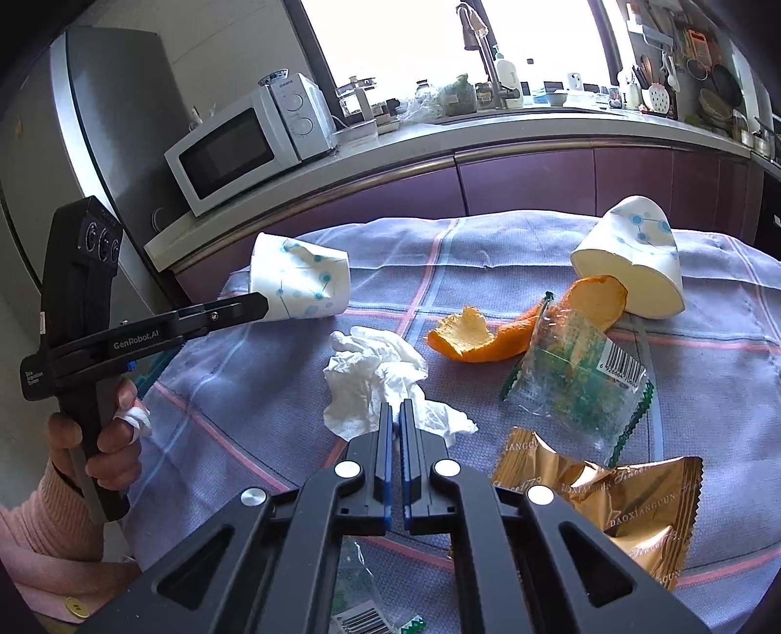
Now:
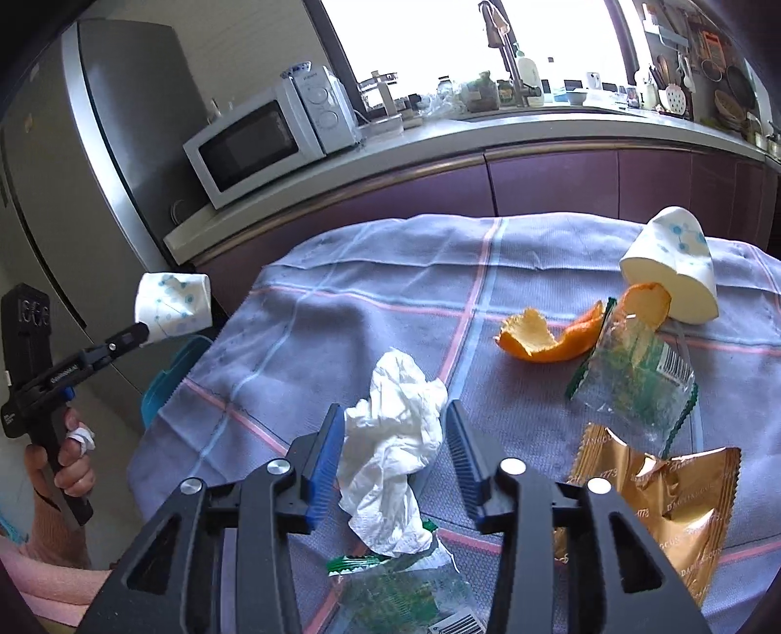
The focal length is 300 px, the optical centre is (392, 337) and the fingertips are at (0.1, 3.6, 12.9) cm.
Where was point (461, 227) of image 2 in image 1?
[415, 229]
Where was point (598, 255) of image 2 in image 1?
[553, 251]
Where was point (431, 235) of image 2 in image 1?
[386, 237]
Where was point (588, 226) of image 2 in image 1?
[546, 222]
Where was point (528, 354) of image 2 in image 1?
[458, 354]
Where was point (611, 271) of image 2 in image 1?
[566, 267]
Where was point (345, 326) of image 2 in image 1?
[295, 329]
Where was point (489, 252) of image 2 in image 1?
[439, 252]
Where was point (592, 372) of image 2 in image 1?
[526, 372]
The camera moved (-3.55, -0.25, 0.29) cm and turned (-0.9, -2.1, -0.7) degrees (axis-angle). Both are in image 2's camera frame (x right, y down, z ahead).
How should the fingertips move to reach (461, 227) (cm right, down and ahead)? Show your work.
Same point in image 1: (415, 229)
Lens distortion: too large to triangulate
Depth ≈ 29.3 cm
Right of the camera ≈ 7.2 cm
Down from the camera ≈ -11.5 cm
From the fingertips = (right, down, depth) - fingertips = (7.2, -11.5, 29.3) - (0.1, 3.6, 12.9) = (7.1, -15.1, 16.4) cm
Would closing now pinch that exact spot? no
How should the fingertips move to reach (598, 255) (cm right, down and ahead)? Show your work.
Same point in image 1: (553, 251)
Lens distortion: too large to triangulate
Depth ≈ 20.8 cm
Right of the camera ≈ 17.8 cm
Down from the camera ≈ -7.1 cm
From the fingertips = (right, down, depth) - fingertips = (17.8, -7.1, 20.8) - (0.1, 3.6, 12.9) = (17.7, -10.7, 7.9) cm
Would closing now pinch that exact spot? no
